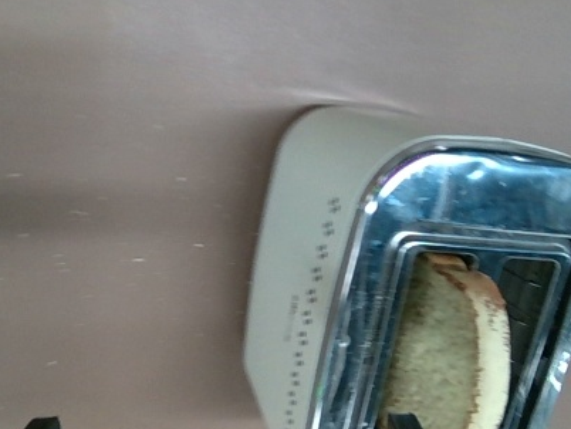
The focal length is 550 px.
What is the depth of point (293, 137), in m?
0.39
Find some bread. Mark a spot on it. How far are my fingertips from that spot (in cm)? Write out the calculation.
Where the fingertips would meet: at (225, 425), depth ~ 16.4 cm
Bread: at (452, 358), depth ~ 26.4 cm
Ahead = object depth - fingertip depth = 26.4 - 16.4 = 10.0 cm
Right of the fingertips ~ 10.2 cm
Down from the fingertips ~ 0.4 cm
Straight-line distance = sqrt(ahead**2 + right**2 + down**2) = sqrt(10.0**2 + 10.2**2 + 0.4**2) = 14.3 cm
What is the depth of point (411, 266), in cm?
27.1
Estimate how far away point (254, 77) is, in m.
0.40
